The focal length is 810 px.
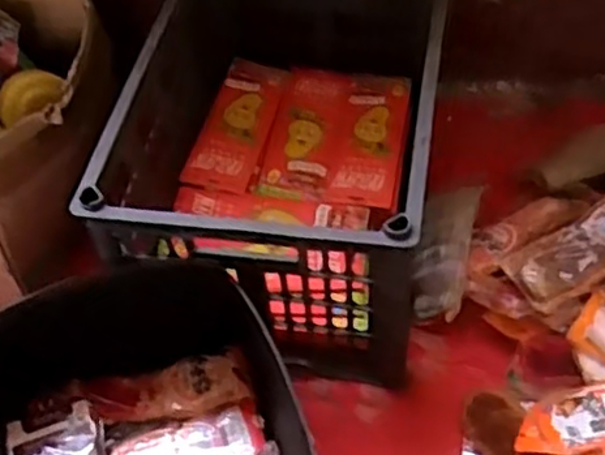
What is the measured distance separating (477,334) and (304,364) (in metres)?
0.209

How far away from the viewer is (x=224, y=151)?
1090 millimetres

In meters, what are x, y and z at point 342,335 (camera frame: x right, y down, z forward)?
(0.045, 0.123, 0.922)

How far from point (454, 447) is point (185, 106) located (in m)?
0.541

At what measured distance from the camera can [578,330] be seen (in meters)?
0.888

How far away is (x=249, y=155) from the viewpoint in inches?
42.89

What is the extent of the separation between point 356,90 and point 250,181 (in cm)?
22.4

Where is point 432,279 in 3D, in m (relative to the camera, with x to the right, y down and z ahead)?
(0.160, 0.064, 0.997)

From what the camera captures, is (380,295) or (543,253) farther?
(543,253)

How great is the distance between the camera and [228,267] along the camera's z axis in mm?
820

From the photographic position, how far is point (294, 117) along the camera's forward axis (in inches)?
44.51

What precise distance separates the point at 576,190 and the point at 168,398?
1.991 feet

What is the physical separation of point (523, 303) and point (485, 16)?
0.479m

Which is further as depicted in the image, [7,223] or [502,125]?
[502,125]

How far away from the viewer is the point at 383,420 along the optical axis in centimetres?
92.2

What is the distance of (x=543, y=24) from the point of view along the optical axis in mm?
1229

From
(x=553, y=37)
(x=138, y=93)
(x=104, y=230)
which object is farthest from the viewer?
(x=553, y=37)

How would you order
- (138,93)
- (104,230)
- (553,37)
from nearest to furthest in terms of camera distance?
(104,230) → (138,93) → (553,37)

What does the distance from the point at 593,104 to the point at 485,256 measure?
16.76 inches

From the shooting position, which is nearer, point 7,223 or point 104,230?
point 104,230

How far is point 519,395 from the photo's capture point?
897 mm

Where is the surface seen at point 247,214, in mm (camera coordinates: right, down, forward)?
(-71, -17, 1036)

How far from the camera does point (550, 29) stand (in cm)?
123.7
